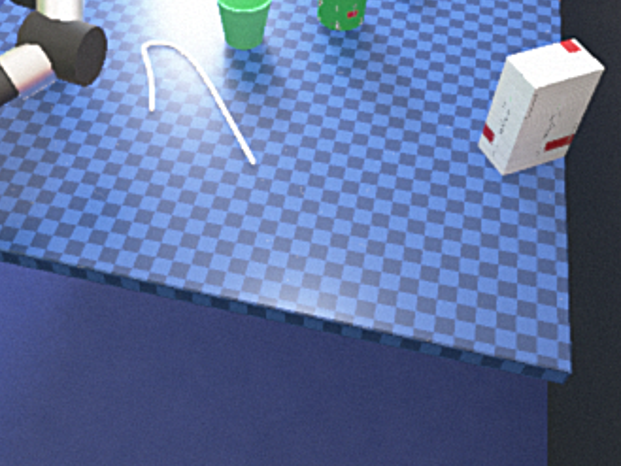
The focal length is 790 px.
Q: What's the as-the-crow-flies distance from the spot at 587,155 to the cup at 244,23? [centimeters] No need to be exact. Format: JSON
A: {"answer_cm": 86}
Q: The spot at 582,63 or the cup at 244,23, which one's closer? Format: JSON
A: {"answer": "spot at 582,63"}
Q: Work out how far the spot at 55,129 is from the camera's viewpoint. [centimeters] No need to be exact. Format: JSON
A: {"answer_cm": 103}
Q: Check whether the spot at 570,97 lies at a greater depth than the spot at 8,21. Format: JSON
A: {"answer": false}
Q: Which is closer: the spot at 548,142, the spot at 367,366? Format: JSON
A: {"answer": "spot at 548,142"}
